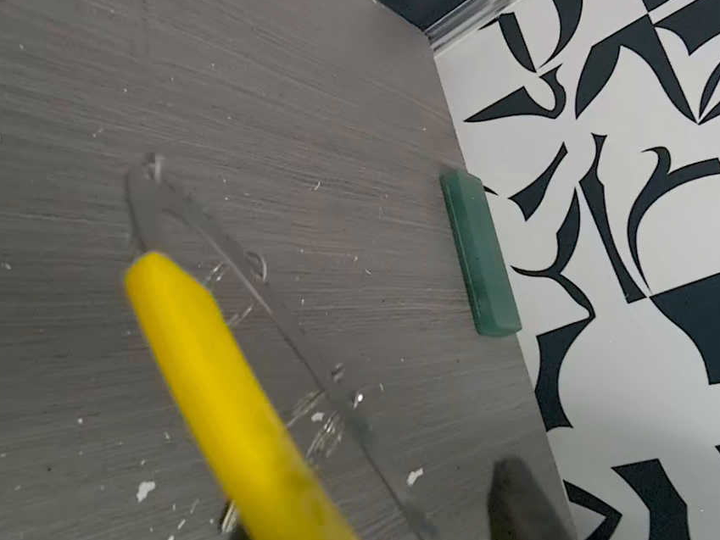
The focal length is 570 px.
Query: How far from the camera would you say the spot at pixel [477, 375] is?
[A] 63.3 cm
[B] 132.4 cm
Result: [A]
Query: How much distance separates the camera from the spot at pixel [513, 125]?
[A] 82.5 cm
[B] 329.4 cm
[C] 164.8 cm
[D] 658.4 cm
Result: [A]
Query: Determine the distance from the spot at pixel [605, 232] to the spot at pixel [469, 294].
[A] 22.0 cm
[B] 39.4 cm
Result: [A]
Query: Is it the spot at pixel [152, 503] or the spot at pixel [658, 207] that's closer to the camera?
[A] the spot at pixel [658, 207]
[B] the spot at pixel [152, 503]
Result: [B]
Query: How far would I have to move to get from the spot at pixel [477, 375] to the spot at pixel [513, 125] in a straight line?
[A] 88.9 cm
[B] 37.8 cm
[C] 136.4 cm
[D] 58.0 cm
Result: [B]
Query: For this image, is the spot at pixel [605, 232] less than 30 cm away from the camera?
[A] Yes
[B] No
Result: [B]
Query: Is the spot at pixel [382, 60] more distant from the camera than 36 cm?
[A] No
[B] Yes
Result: [B]
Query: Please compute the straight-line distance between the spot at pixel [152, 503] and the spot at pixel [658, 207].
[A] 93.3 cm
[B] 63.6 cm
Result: [B]
